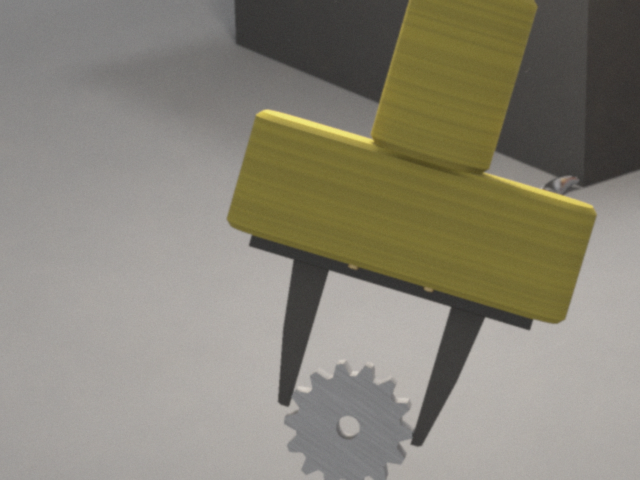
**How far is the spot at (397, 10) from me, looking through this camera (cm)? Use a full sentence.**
In camera coordinates, the spot at (397, 10) has a depth of 157 cm.

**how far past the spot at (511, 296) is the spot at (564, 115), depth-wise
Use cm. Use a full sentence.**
The offset in depth of the spot at (564, 115) relative to the spot at (511, 296) is 50 cm.

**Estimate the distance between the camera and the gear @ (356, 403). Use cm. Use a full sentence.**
The gear @ (356, 403) sits 97 cm from the camera.

